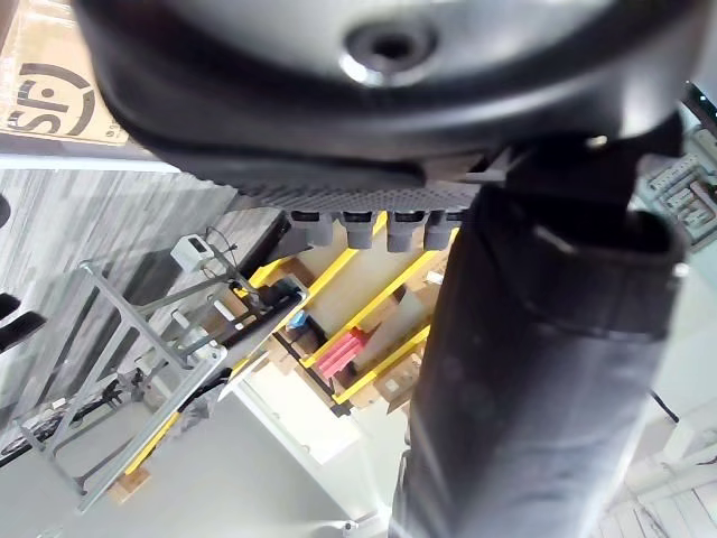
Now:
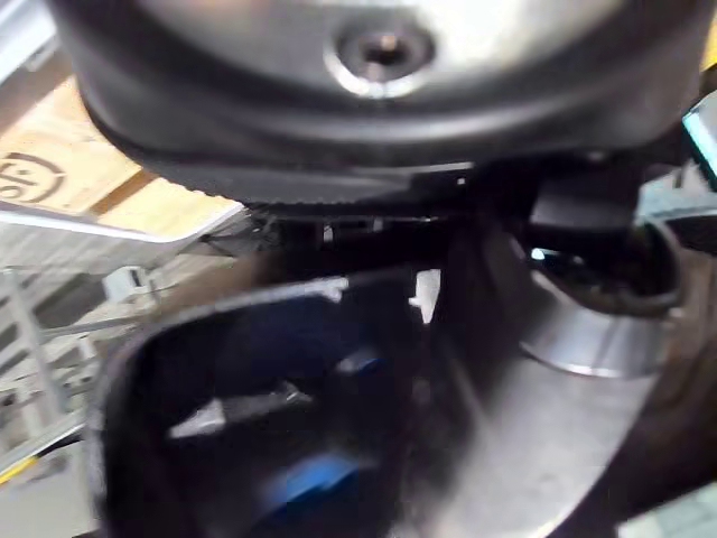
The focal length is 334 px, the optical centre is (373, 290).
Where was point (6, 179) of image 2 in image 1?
[35, 107]
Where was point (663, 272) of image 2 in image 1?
on the gripper
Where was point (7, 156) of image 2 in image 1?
[22, 70]
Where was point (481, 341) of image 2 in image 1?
on the gripper
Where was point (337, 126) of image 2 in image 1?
moved
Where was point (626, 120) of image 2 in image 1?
on the gripper
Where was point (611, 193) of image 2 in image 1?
on the gripper
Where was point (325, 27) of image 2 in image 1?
moved
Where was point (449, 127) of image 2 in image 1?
moved
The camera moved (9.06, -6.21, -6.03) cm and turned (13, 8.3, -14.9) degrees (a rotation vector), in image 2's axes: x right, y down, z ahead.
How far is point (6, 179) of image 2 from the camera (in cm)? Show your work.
Match in image 1: (35, 107)
Lens distortion: too large to triangulate
Depth ≈ 35.6 cm
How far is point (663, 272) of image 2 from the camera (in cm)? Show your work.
Match in image 1: it moves with the camera, so can't triangulate
Depth ≈ 3.9 cm
